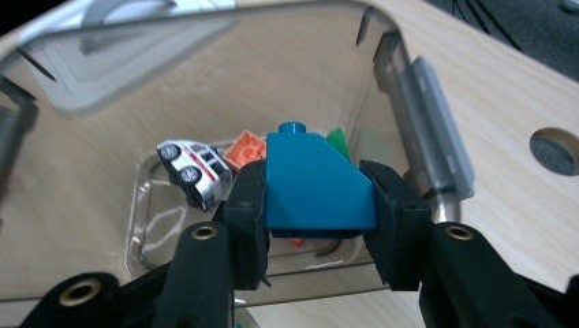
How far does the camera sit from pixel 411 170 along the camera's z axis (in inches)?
5.71

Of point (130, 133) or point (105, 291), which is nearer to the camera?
point (105, 291)

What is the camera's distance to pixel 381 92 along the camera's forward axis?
0.579 feet

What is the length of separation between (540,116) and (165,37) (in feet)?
1.099

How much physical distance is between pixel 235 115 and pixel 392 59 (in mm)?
179

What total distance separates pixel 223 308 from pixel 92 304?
2.5cm

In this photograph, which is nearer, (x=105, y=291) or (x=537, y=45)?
(x=105, y=291)

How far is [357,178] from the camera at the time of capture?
0.095m

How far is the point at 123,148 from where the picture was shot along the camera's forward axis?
0.969 feet

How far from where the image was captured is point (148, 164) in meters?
0.284

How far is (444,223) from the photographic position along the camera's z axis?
75 mm

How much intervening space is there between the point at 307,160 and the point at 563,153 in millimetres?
307

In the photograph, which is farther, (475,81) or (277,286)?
(475,81)

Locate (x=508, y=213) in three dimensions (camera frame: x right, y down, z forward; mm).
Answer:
(183, 42, 246)

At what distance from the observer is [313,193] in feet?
0.305

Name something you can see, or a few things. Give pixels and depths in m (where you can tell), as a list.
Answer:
- small white toy car (190,167): 0.229 m
- orange brick (246,149): 0.256 m
- clear plastic bin (103,157)
- tabletop (555,149): 0.279 m
- blue sloped brick (314,183): 0.095 m

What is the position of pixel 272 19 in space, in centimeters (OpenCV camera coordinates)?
(-1.0, -8.9, 18.3)

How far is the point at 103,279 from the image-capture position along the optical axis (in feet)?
0.197
